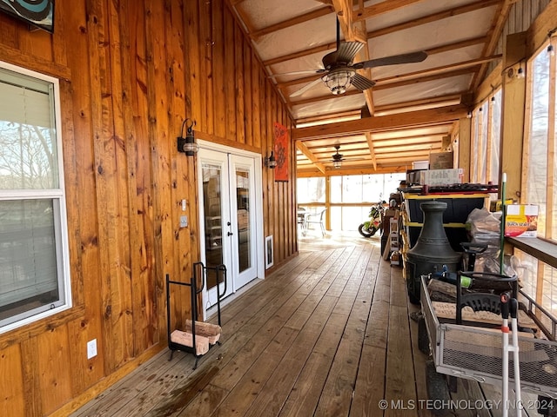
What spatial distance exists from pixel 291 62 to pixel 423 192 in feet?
10.5

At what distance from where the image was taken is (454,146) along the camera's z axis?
664cm

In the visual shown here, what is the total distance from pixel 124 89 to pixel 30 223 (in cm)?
123

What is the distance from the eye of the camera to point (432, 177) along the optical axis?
133 inches

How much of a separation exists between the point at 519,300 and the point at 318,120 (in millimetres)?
5292

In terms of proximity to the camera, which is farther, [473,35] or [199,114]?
[473,35]

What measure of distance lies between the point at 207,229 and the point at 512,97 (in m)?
3.84

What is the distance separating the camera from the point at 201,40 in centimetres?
322

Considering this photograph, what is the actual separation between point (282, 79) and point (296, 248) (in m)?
3.62

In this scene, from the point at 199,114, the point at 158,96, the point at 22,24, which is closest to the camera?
the point at 22,24

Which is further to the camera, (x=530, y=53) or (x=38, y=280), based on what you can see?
(x=530, y=53)

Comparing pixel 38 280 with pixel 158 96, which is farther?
pixel 158 96

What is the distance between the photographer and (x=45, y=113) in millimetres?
1729

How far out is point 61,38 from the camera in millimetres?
1775

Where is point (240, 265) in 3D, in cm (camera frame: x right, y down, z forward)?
(-59, 88, 412)

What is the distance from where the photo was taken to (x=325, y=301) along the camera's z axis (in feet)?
11.7

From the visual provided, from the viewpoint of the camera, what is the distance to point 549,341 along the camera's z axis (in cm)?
120

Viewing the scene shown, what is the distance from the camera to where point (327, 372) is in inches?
85.0

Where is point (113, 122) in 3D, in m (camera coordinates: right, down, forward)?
(-1.31, -0.69, 2.11)

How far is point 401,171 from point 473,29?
20.8 feet

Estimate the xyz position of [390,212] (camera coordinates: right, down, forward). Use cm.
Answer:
(248, 9, 590)

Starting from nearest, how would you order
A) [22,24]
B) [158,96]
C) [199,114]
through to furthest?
[22,24] → [158,96] → [199,114]

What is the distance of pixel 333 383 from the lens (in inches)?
79.8
